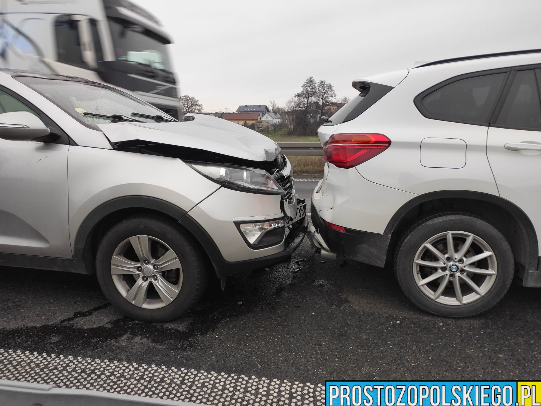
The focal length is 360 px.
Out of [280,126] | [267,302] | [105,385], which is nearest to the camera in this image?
[105,385]

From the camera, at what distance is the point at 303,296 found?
108 inches

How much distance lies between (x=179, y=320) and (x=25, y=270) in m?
1.82

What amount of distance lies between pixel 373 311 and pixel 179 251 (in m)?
1.39

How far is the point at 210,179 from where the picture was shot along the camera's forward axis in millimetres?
2183

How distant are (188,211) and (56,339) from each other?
3.72 feet

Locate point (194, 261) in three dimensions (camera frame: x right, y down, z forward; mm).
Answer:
(-465, 361, 2230)

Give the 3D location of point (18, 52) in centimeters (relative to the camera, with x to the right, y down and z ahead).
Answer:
(-504, -300, 720)

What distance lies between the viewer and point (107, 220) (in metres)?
2.35

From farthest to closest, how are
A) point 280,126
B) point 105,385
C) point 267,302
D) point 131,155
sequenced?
point 280,126, point 267,302, point 131,155, point 105,385

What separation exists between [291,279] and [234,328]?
0.85 metres

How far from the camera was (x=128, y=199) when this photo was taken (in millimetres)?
2184

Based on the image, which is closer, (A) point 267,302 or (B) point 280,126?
(A) point 267,302

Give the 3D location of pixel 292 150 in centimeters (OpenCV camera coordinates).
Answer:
(61, -146, 1013)

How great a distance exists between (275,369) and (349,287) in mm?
1161

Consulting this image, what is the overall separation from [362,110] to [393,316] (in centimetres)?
140

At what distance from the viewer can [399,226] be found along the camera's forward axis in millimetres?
2454

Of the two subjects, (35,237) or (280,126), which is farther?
(280,126)

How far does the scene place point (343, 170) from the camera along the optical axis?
7.99 ft

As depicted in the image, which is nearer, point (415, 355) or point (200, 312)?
point (415, 355)

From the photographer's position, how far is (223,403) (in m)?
1.71

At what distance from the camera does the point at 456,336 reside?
2209mm

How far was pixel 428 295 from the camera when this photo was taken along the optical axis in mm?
2395
